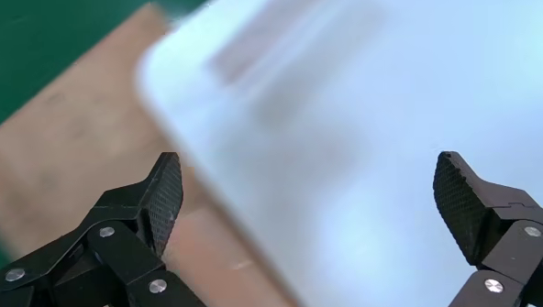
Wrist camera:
Not the pixel distance, the real one: how far is point (334, 97) from point (371, 90) in centimetres? Round it. Format: JSON -> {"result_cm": 4}
Not the pixel distance, the real one: how far is point (385, 235) from point (414, 188) in centimetres? Round it. Format: JSON -> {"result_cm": 6}
Not the pixel distance, the real one: how far is point (313, 206) from point (341, 0) in centimetres? Round it. Format: JSON -> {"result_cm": 22}
How far does point (313, 206) lie from the point of view of this shot in centimetres? Round it. Format: JSON -> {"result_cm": 43}
